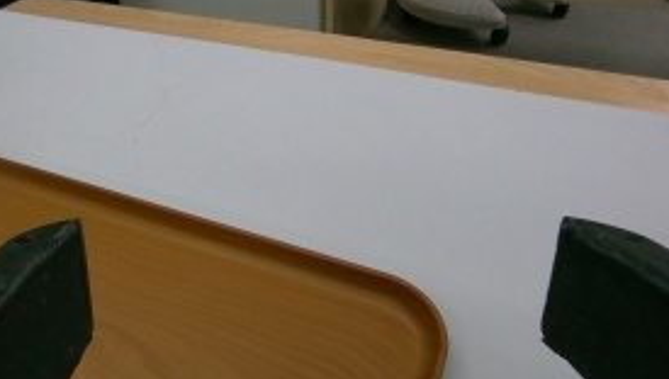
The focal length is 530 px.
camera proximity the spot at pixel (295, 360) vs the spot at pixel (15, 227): The spot at pixel (295, 360)
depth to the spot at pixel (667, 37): 70.0 inches
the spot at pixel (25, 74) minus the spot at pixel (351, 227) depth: 5.5 inches
